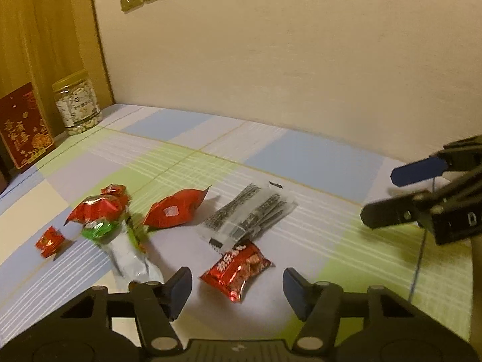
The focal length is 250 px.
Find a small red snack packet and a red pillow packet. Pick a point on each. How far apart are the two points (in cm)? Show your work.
Small red snack packet: at (235, 276), depth ≈ 17.2 cm
Red pillow packet: at (174, 212), depth ≈ 22.0 cm
Gap in the image plane ≈ 7.1 cm
Depth gap = 22.0 − 17.2 = 4.8 cm
Straight-line distance = √(gap in the image plane² + depth gap²) = √(7.1² + 4.8²) = 8.6 cm
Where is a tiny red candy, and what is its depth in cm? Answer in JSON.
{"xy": [49, 242], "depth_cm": 20.9}
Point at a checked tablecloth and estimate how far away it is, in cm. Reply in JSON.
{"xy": [310, 160], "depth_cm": 29.6}
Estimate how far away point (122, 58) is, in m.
0.48
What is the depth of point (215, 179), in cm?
28.5
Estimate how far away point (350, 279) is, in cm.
17.3
